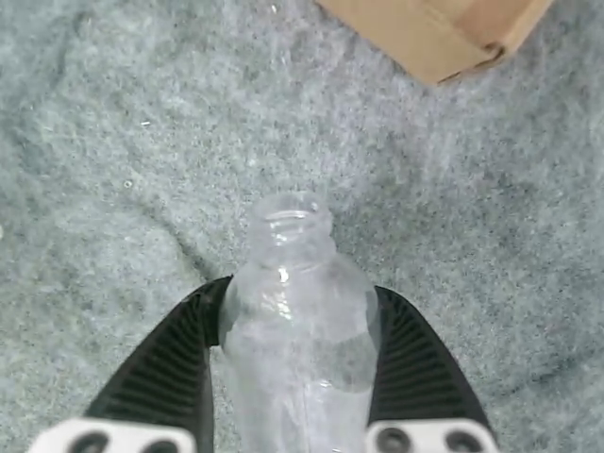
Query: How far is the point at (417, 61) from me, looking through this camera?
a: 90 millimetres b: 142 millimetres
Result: b
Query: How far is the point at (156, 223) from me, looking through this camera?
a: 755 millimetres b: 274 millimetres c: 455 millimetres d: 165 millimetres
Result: d
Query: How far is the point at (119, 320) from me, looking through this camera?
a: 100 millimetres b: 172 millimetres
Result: b
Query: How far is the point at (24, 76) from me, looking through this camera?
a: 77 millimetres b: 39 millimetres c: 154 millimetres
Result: c
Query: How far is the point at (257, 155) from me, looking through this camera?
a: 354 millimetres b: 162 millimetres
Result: b
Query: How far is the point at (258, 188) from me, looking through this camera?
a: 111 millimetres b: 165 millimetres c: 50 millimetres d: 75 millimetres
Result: b
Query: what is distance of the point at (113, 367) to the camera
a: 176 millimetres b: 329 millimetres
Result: a
